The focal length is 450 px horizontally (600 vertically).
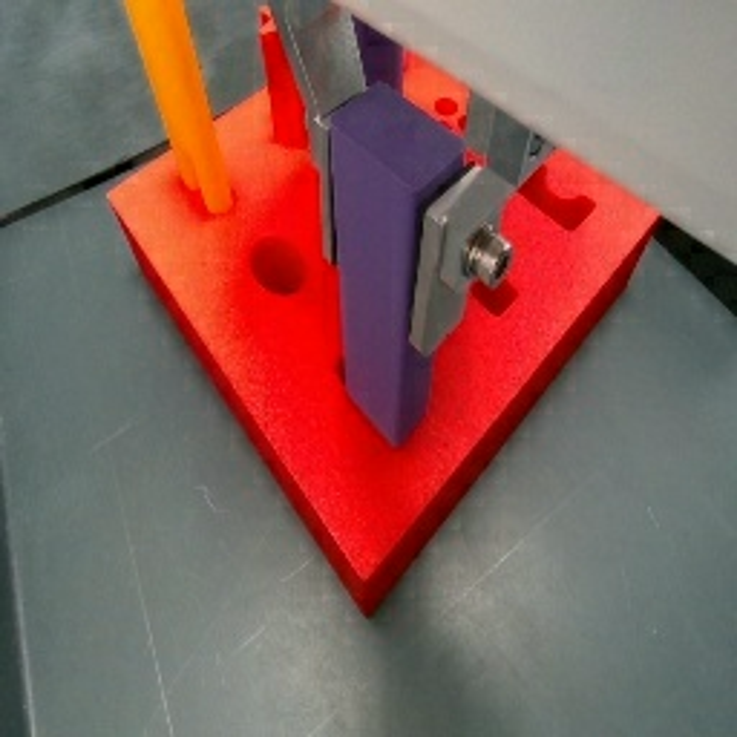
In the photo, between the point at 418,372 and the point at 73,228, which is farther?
the point at 73,228

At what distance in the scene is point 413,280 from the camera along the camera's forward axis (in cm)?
13.0

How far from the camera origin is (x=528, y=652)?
0.657 feet

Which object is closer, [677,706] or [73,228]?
[677,706]

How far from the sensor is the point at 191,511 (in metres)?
0.23

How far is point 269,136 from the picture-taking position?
0.28m

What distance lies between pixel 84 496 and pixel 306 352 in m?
0.14

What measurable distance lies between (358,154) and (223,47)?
12.31 inches

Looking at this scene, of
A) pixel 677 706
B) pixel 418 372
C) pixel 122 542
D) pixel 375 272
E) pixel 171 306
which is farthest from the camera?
pixel 171 306

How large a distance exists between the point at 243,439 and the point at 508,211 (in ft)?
0.57

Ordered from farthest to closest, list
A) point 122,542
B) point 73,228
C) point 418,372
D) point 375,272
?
point 73,228 > point 122,542 > point 418,372 > point 375,272

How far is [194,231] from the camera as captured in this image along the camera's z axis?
25.0cm

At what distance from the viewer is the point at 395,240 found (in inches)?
4.84

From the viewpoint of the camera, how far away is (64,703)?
19.7 cm

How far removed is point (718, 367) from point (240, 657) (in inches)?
11.31

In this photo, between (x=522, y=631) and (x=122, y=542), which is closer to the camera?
(x=522, y=631)

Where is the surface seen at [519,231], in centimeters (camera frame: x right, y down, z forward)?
(8.6, -5.7, 24.2)

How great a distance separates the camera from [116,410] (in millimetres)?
260

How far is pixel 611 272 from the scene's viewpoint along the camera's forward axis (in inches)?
8.98

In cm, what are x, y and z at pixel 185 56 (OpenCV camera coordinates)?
(-7.8, -10.6, 20.1)

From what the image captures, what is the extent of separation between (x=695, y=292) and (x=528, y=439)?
145 millimetres

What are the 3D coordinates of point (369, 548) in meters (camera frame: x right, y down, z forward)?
(0.004, 0.051, 0.173)

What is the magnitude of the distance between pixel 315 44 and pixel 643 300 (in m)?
0.26
